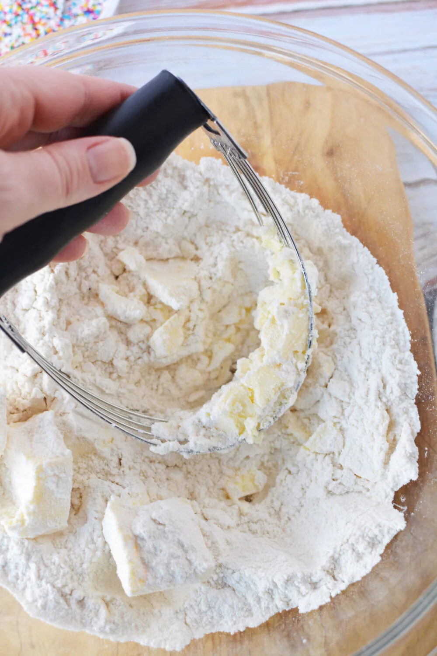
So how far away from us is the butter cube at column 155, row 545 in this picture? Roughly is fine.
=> About 24 cm.
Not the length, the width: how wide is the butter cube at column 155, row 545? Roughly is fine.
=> About 4 cm.
